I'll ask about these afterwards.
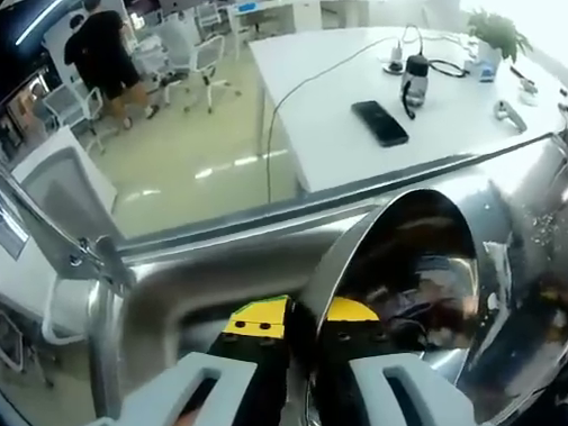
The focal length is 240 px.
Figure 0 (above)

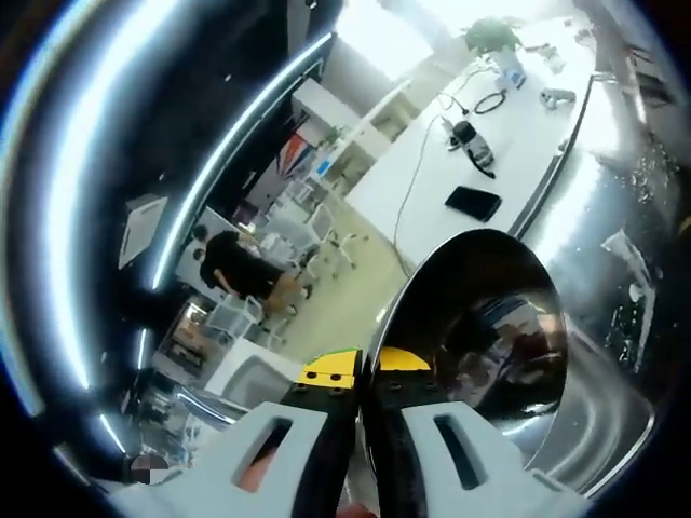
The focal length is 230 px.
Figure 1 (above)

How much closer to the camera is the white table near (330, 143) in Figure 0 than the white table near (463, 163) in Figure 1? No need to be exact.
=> 15 cm
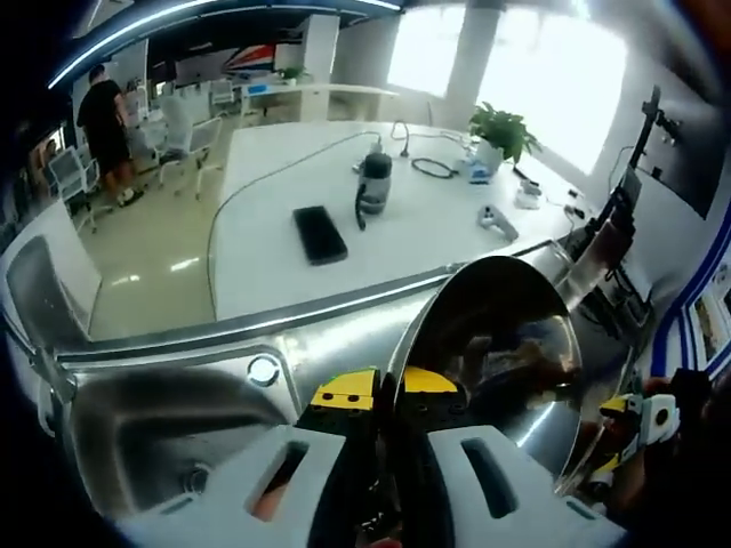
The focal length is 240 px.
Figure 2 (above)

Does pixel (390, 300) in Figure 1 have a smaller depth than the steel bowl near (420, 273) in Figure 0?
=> no
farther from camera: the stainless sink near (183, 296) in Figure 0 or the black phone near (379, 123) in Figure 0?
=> the black phone
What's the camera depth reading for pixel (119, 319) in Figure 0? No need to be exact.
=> 29 cm
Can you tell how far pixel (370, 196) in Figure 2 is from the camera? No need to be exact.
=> 53 cm
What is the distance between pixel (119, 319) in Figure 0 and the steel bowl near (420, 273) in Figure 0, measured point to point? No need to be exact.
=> 42 cm
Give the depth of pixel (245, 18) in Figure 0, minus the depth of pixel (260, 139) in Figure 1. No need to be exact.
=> -154 cm
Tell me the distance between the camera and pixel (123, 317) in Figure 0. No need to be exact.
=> 30 cm
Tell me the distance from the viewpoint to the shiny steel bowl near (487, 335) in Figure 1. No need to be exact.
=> 17 cm
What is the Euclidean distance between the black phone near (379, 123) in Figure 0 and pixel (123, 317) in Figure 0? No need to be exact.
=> 64 cm
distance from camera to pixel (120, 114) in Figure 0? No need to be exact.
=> 211 cm
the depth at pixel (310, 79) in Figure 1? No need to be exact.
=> 454 cm
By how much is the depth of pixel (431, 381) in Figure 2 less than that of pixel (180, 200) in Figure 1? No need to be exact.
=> 295 cm
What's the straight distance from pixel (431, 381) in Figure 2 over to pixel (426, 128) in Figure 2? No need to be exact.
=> 165 cm
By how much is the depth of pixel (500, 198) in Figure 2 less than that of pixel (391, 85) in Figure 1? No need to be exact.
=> 302 cm
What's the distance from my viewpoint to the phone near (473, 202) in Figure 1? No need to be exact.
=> 50 cm
